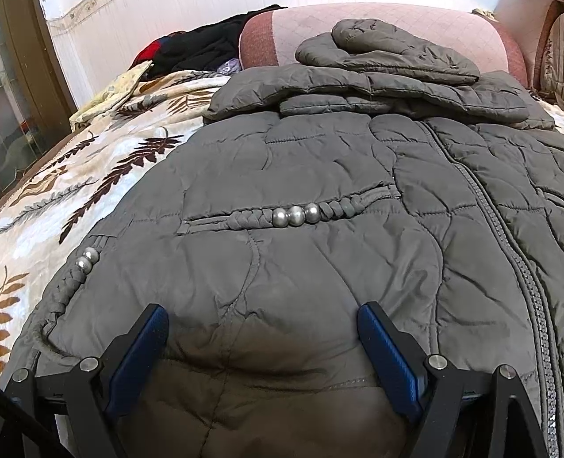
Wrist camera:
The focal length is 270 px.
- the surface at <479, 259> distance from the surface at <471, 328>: 0.038 m
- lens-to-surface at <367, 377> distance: 0.080 m
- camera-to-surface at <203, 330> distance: 0.107 m
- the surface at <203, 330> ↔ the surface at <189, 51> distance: 0.823 m
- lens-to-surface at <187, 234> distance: 0.151 m
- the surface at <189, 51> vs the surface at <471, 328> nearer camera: the surface at <471, 328>
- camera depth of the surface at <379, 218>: 0.140 m
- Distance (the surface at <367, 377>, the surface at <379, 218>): 0.085 m
